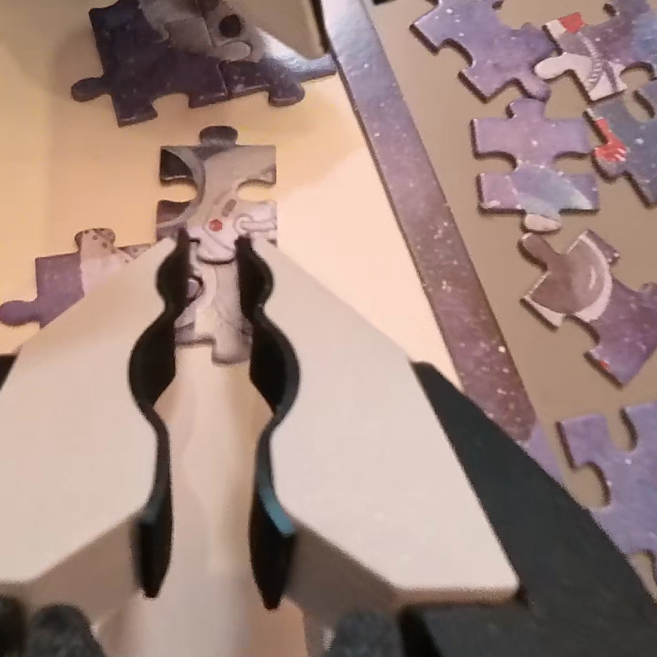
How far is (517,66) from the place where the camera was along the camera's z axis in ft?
0.597

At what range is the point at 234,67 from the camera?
16.6 centimetres

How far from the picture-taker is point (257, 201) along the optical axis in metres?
0.160

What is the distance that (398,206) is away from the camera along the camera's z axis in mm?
167

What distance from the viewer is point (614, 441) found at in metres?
0.165

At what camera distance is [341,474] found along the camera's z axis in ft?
0.257

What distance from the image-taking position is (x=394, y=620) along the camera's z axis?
0.217 ft

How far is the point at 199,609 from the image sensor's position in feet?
0.451

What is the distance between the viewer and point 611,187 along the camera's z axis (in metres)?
0.180
